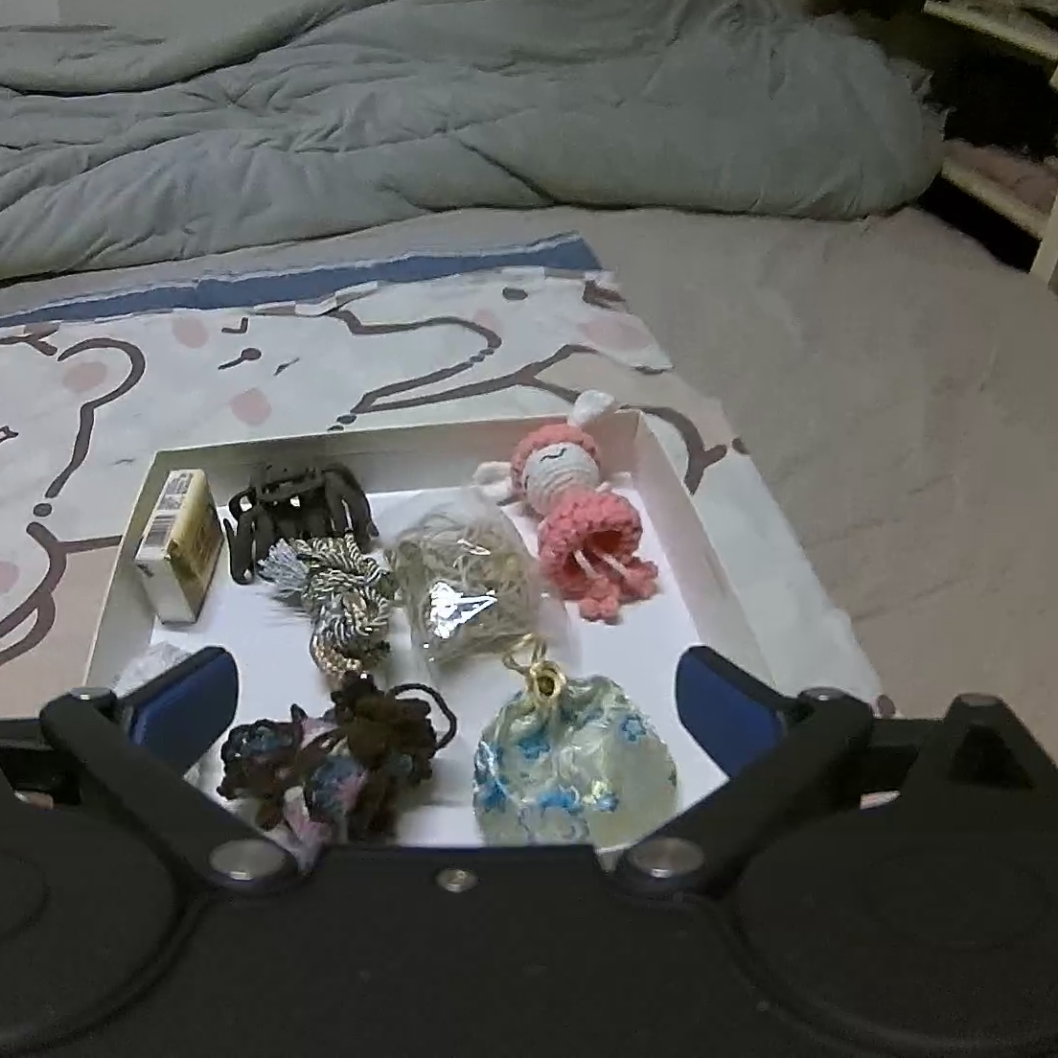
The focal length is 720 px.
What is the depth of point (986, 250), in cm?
81.3
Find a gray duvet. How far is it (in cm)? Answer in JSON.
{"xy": [8, 151], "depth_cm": 71.2}
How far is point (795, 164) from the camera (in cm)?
84.0
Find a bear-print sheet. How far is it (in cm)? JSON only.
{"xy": [13, 446], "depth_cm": 48.2}
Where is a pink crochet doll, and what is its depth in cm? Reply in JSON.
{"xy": [588, 532], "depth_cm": 36.4}
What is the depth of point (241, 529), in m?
0.390
